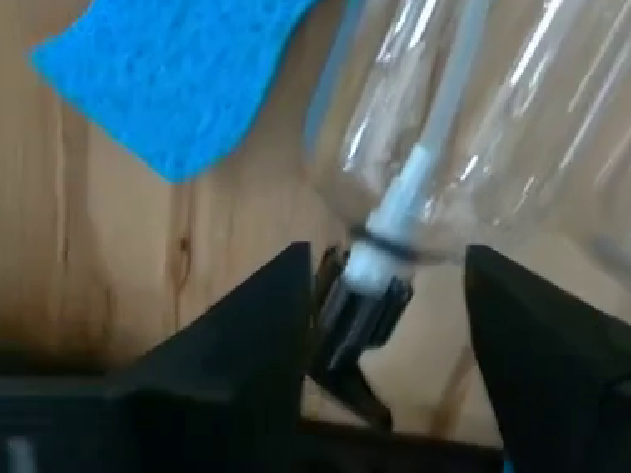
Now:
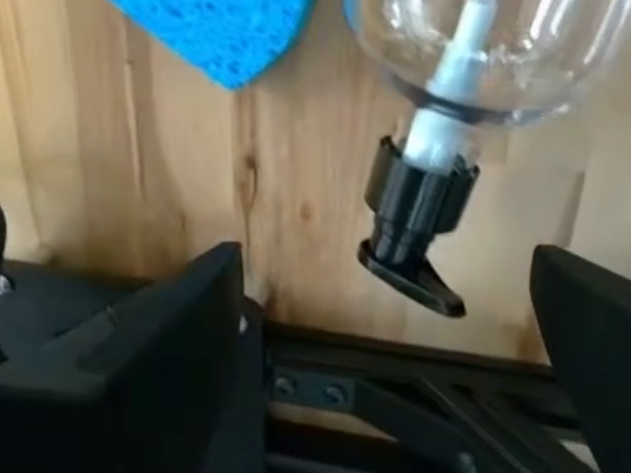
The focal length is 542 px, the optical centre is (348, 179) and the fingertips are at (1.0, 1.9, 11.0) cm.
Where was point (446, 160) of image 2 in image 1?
[382, 285]
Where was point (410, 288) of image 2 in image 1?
[342, 395]
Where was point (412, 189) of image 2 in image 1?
[349, 309]
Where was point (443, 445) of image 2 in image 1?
out of view
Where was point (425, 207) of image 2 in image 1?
[360, 326]
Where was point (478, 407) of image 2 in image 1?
out of view
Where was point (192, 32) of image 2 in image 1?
[138, 126]
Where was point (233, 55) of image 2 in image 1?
[180, 151]
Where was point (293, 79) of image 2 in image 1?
[237, 172]
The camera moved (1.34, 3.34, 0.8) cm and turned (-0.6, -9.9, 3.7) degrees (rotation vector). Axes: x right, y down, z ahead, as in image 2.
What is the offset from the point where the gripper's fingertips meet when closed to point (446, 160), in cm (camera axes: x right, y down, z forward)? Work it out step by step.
Match in image 1: (382, 285)
Lens distortion: small
With the camera's turn undone = (382, 285) rotated by (0.6, 9.9, -3.7) degrees = (485, 276)
Parallax in y = 276 - 160 = 116 px
Pixels from centre = 276 - 179 = 97 px
Depth = (focal length * move down - pixels from centre * move ahead) / parallax = (542 * 3.34 - 97 * 0.8) / 116 = (1810.28 - 77.6) / 116 = 1732.68 / 116 = 14.9 cm
Right of the camera = (x - centre x) * depth / focal length = (446 - 348) * 14.9 / 542 = 2.7 cm
Down from the camera = (y - centre y) * depth / focal length = (160 - 179) * 14.9 / 542 = -0.5 cm
From the fingertips = (right, down, depth) - fingertips = (2.7, -0.5, 14.9) - (1.0, 1.9, 11.0) = (1.7, -2.4, 3.9) cm
Would closing now pinch that exact spot? no
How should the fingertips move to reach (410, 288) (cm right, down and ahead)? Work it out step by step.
Match in image 1: (342, 395)
Lens distortion: small
With the camera's turn undone = (342, 395) rotated by (0.6, 9.9, -3.7) degrees = (450, 389)
Parallax in y = 389 - 288 = 101 px
Pixels from centre = 389 - 179 = 210 px
Depth = (focal length * move down - pixels from centre * move ahead) / parallax = (542 * 3.34 - 210 * 0.8) / 101 = (1810.28 - 168) / 101 = 1642.28 / 101 = 16.3 cm
Right of the camera = (x - centre x) * depth / focal length = (410 - 348) * 16.3 / 542 = 1.9 cm
Down from the camera = (y - centre y) * depth / focal length = (288 - 179) * 16.3 / 542 = 3.3 cm
From the fingertips = (right, down, depth) - fingertips = (1.9, 3.3, 16.3) - (1.0, 1.9, 11.0) = (0.9, 1.4, 5.3) cm
Would closing now pinch that exact spot? no
